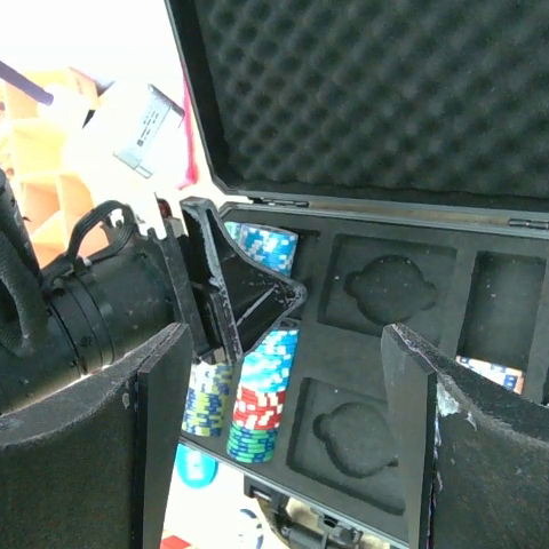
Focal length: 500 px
What's the remaining forward stroke to the case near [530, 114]? approximately 17.0cm
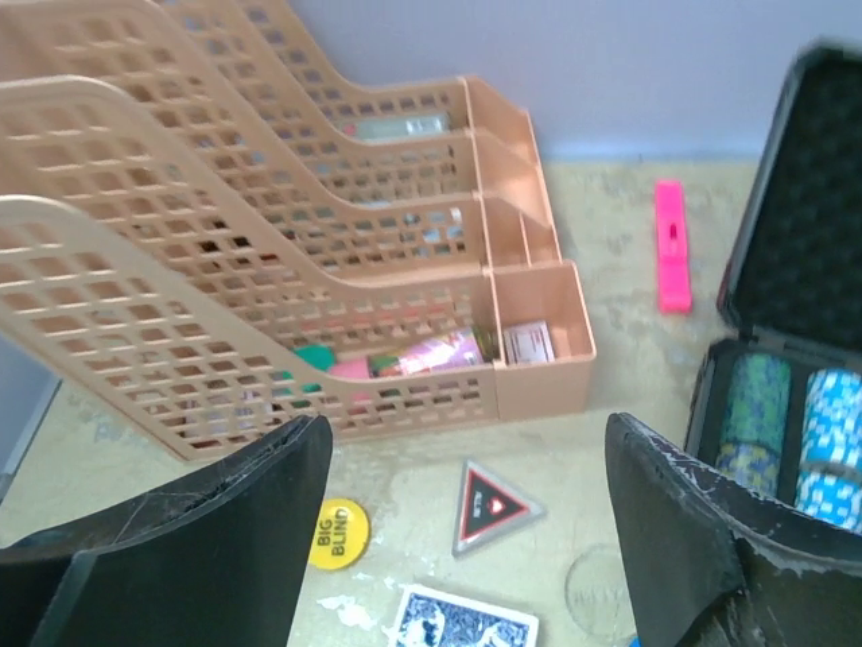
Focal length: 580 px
What's the remaining forward stroke to the yellow big blind button? approximately 9.7cm
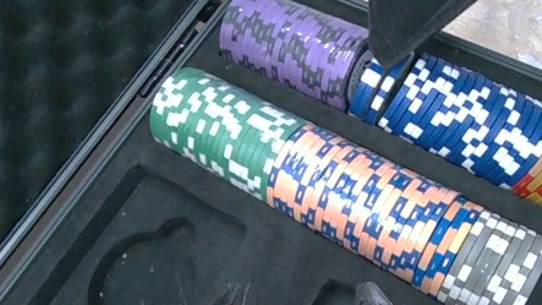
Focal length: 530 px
What's the remaining forward stroke to the case? approximately 15.8cm
